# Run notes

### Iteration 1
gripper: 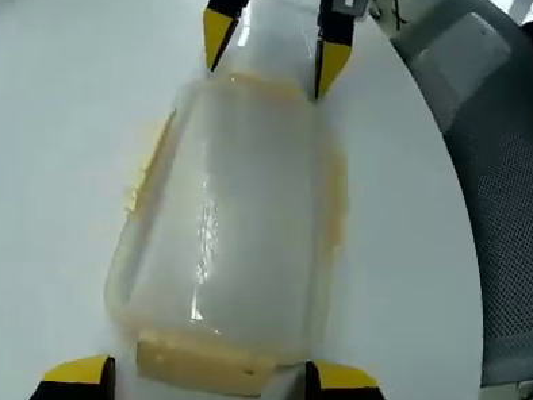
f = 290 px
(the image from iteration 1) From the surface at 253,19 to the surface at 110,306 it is 31.4 cm.
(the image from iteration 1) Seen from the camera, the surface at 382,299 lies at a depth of 15.4 cm.

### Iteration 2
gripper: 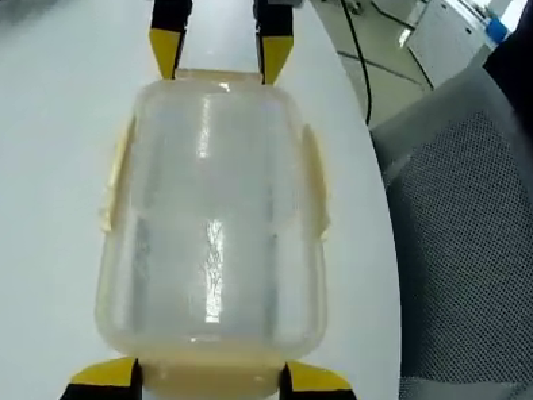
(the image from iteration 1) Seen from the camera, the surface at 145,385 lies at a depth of 10.5 cm.
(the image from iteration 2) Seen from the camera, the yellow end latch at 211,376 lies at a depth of 9.9 cm.

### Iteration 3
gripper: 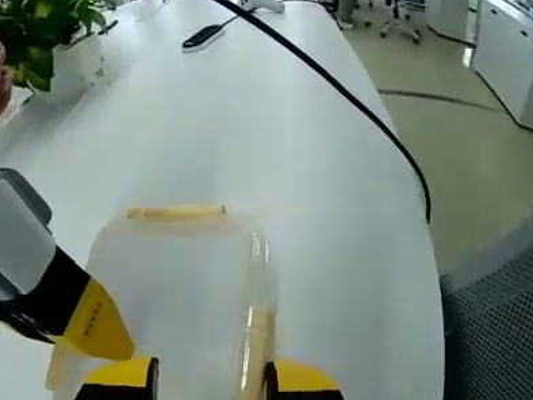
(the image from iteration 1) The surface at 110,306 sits 11.9 cm from the camera.
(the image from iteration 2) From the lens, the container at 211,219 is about 18.1 cm away.
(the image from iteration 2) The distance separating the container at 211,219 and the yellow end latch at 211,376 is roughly 10.3 cm.
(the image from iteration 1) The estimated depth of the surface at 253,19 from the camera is 28.2 cm.
